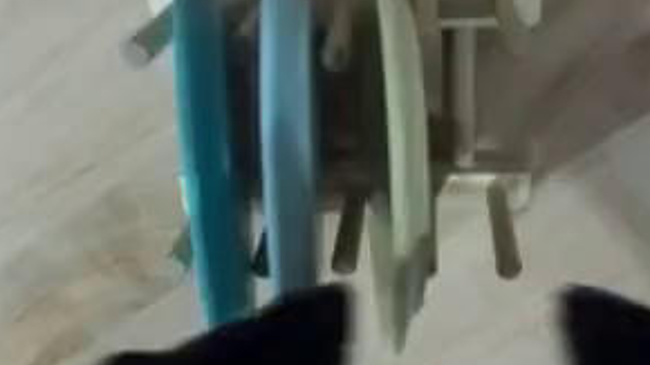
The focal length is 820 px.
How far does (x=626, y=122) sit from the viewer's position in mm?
292

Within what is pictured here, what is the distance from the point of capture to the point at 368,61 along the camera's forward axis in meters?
0.276

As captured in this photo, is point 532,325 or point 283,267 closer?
point 283,267

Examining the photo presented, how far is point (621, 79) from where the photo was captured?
28.6 centimetres

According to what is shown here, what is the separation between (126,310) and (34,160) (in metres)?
0.070

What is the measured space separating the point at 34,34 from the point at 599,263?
0.224 meters

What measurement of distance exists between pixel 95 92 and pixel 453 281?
151 mm

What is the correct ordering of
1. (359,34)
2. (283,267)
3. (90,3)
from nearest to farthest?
(283,267) → (359,34) → (90,3)

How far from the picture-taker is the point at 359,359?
347mm

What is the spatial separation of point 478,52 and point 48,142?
0.526ft

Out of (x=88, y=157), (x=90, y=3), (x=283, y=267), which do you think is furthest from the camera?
(x=88, y=157)

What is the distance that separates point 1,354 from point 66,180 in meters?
0.091

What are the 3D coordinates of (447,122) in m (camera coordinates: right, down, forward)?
(0.044, -0.022, 0.291)

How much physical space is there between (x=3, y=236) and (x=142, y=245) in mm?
53

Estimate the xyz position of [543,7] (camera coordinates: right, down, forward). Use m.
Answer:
(0.075, -0.060, 0.279)

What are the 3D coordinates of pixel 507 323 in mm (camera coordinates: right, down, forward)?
(76, 59, 333)

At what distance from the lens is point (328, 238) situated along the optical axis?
1.053 ft

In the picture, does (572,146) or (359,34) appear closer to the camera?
(359,34)

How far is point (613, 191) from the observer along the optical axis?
11.98 inches

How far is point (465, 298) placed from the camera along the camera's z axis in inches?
13.00

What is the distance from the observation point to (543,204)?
31.0cm

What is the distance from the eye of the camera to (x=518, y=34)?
284 millimetres
